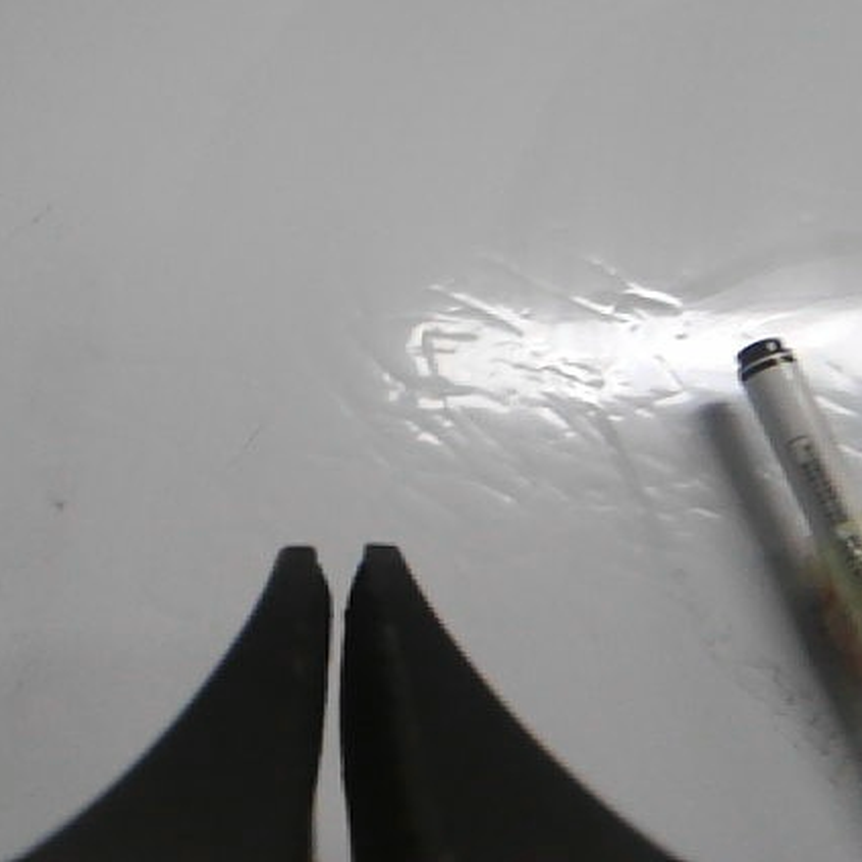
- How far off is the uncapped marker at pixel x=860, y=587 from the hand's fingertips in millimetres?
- The uncapped marker at pixel x=860, y=587 is 181 mm away.
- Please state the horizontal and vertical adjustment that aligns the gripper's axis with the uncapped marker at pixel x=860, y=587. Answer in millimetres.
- Move 127 mm right and 71 mm down.
